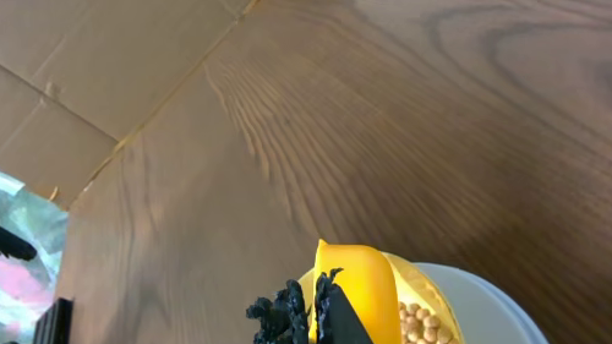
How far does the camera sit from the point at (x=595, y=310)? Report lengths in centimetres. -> 20.7 cm.
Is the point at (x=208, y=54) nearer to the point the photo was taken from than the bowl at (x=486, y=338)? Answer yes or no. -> No.
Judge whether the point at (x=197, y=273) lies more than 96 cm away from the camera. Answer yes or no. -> No.
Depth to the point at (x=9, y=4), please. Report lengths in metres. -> 0.696 m.
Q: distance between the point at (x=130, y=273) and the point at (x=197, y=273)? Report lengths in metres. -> 0.160 m.
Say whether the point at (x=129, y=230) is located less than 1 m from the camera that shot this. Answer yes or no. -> Yes.
